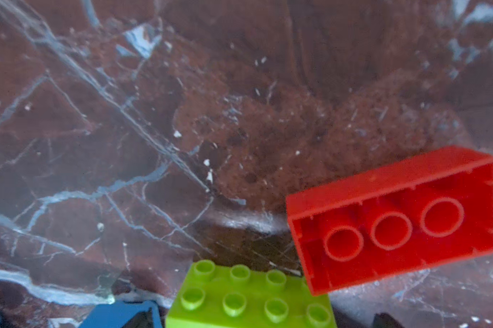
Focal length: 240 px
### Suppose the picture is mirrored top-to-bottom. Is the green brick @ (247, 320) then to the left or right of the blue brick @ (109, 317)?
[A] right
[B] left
[A]

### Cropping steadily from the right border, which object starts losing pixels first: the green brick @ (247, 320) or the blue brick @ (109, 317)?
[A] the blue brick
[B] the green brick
[B]

